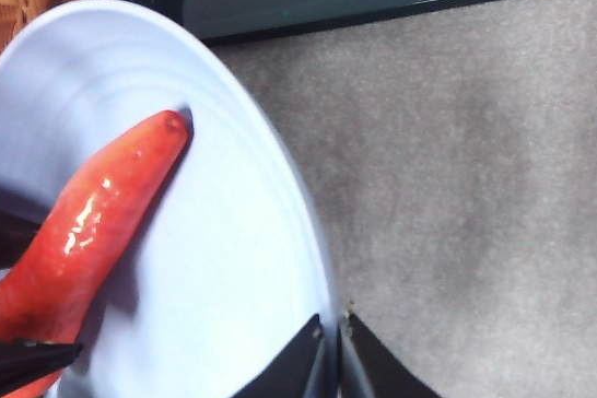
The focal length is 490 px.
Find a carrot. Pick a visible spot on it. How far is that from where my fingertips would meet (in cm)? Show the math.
Where the fingertips would meet: pixel (337, 349), depth ≈ 12.3 cm
Carrot: pixel (96, 222), depth ≈ 18.0 cm
Ahead = object depth − fingertip depth = 18.0 − 12.3 = 5.7 cm
Right of the fingertips ≈ -8.7 cm
Down from the fingertips ≈ -3.3 cm
Total distance = √(ahead² + right² + down²) = √(5.7² + (-8.7)² + (-3.3)²) = 10.9 cm
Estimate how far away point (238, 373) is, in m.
0.172
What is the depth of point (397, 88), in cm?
25.0
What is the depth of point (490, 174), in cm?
22.7
